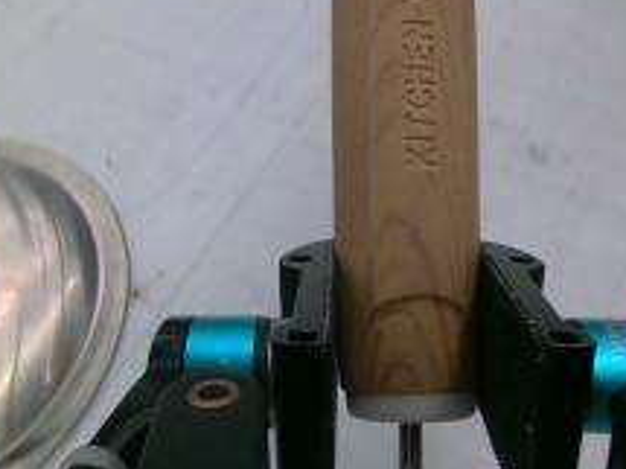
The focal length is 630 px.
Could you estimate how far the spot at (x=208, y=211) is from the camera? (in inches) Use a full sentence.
Along the camera's viewing axis, the spot at (x=208, y=211) is 8.8 inches out.
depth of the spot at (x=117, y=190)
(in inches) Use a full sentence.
By my estimate, the spot at (x=117, y=190) is 9.2 inches from the camera.
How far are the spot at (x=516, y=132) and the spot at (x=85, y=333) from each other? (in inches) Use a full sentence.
The Euclidean distance from the spot at (x=516, y=132) to the spot at (x=85, y=333) measures 6.5 inches.
